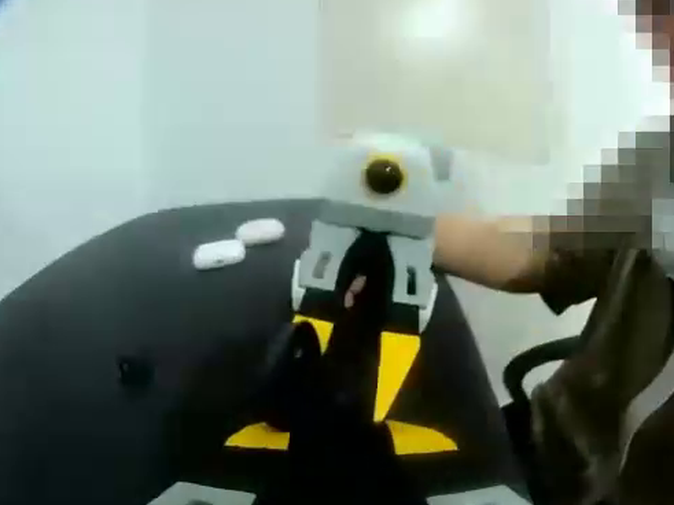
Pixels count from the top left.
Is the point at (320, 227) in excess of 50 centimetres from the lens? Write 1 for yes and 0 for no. 0
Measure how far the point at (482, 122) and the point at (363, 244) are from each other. 58.6 centimetres.
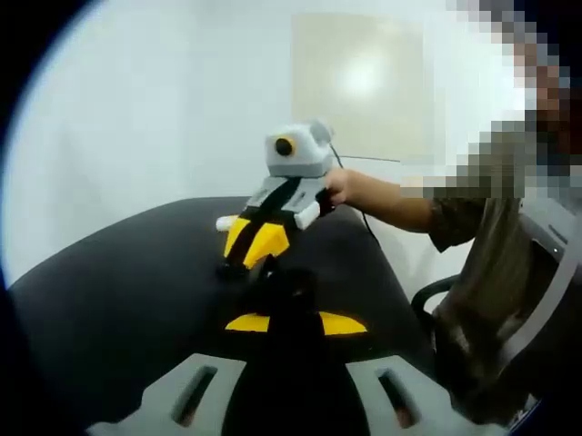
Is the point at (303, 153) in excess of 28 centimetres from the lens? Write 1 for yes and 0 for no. 0
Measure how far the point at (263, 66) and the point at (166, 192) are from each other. 65.3 centimetres.
